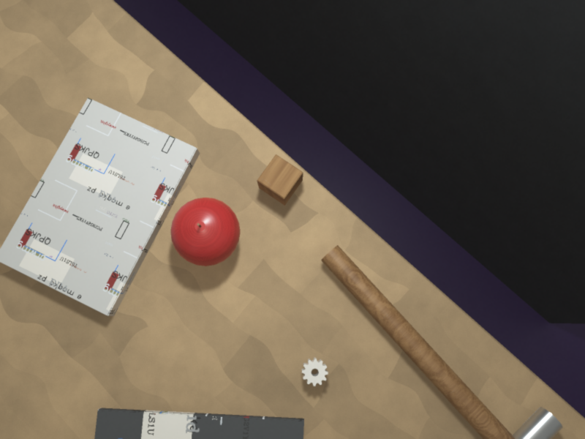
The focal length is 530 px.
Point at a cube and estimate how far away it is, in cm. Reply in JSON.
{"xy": [280, 179], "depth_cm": 56.6}
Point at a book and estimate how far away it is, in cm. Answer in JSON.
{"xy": [99, 207], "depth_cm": 57.9}
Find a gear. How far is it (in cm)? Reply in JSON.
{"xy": [316, 376], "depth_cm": 54.4}
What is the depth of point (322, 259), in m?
0.568
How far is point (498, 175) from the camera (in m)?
1.042
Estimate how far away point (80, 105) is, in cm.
62.1
